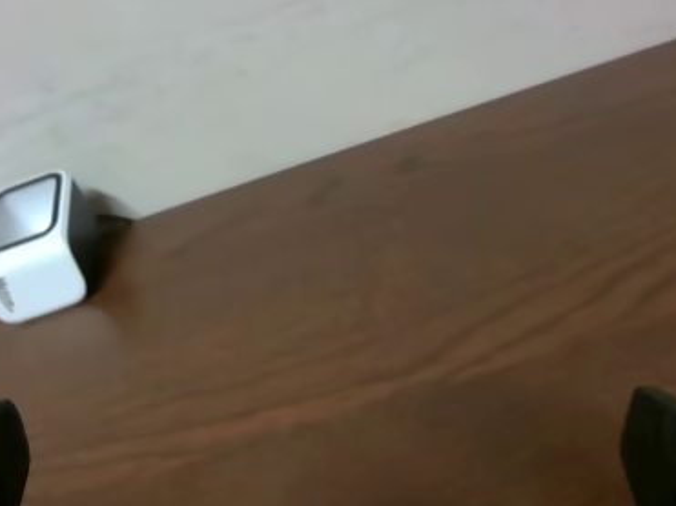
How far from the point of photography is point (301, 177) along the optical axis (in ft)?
1.853

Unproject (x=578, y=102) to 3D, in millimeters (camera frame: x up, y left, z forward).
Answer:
(132, -210, 520)

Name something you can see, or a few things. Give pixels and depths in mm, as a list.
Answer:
- scanner (33,248): 472 mm

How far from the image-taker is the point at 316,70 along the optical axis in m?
0.542

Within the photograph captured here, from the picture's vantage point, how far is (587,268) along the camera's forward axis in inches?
13.76

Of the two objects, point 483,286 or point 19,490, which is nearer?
point 19,490

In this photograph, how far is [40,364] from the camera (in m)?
0.441

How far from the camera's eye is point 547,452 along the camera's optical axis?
0.869 feet

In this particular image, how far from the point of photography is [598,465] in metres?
0.253

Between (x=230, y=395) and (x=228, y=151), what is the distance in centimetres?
29.2

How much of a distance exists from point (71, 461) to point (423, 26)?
0.445 metres

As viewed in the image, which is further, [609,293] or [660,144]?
[660,144]

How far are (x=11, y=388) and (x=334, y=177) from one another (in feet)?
1.031

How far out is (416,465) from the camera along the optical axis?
0.279 metres

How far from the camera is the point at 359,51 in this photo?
21.15 inches

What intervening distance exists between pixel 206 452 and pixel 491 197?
0.265m

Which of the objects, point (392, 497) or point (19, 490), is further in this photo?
point (392, 497)

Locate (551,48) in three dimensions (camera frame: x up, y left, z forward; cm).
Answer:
(19.2, -19.9, 55.3)
